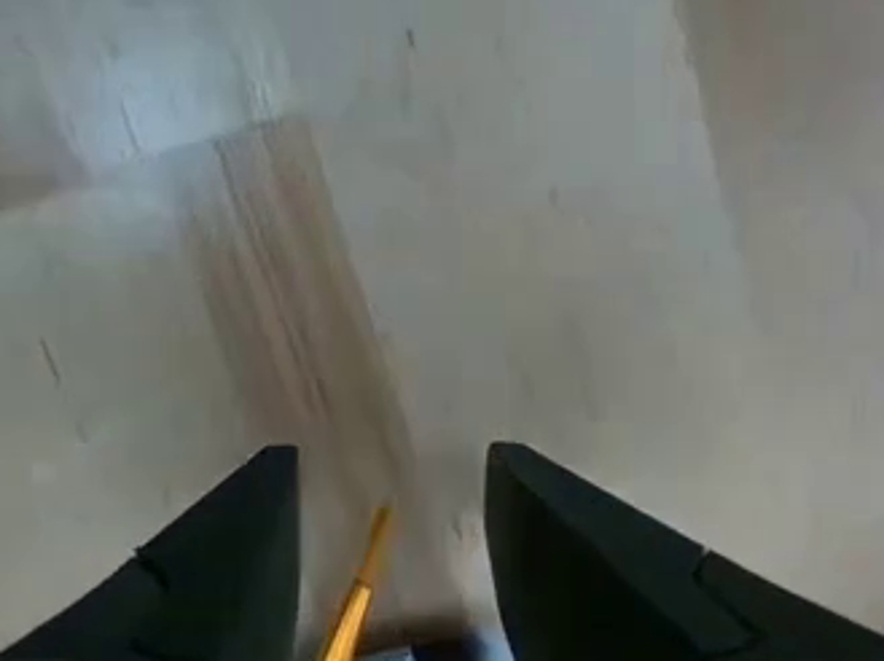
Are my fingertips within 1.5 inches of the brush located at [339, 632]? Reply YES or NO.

YES

